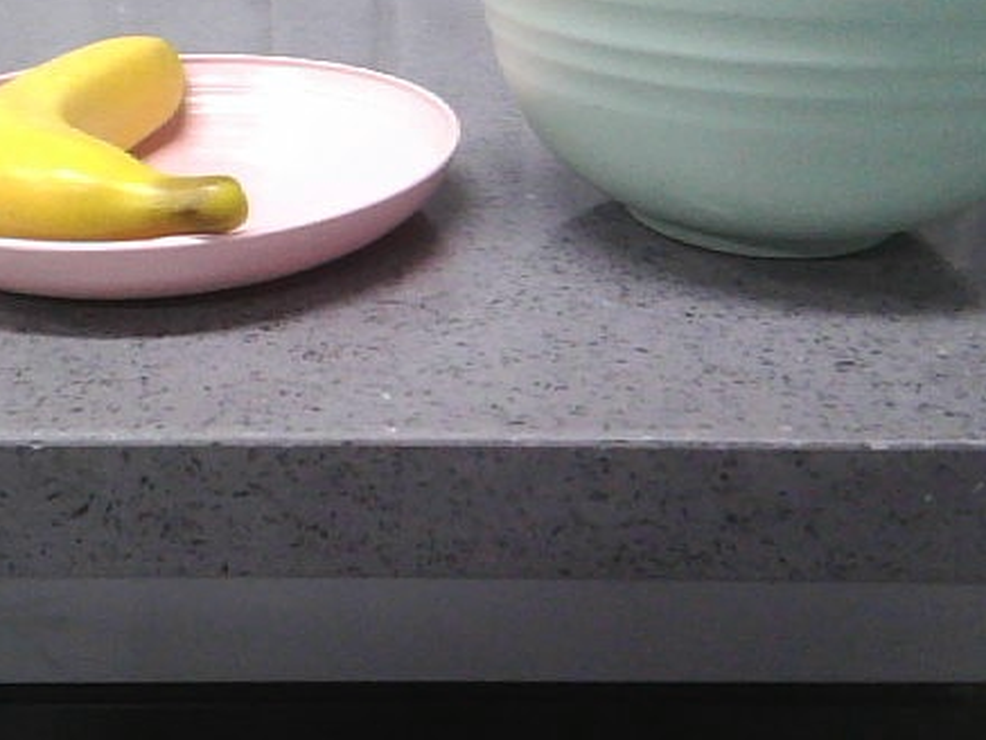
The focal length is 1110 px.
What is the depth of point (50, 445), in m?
0.253
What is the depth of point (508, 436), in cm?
25.3
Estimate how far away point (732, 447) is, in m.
0.251
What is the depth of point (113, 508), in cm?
25.9
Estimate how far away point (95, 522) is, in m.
0.260
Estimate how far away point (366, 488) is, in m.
0.256
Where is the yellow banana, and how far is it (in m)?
(50, 154), 0.285 m
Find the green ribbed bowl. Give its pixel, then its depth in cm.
(747, 68), 27.0 cm
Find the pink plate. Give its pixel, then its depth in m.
(330, 150), 0.429 m
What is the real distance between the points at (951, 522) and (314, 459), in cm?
14.8
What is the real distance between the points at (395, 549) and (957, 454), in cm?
13.0
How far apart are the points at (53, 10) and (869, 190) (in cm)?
73.1
